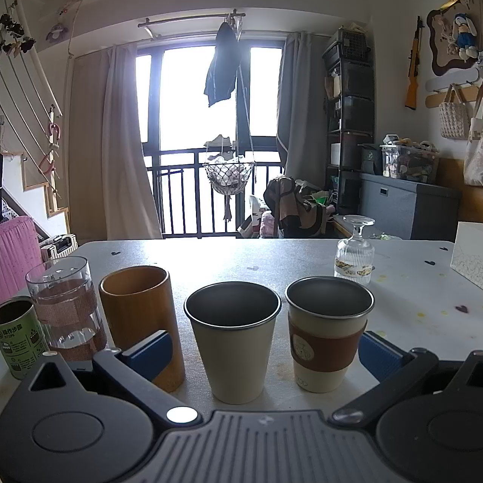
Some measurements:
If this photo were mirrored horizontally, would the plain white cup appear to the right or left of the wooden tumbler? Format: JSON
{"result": "left"}
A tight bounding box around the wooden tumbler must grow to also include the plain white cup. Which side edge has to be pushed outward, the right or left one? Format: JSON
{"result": "right"}
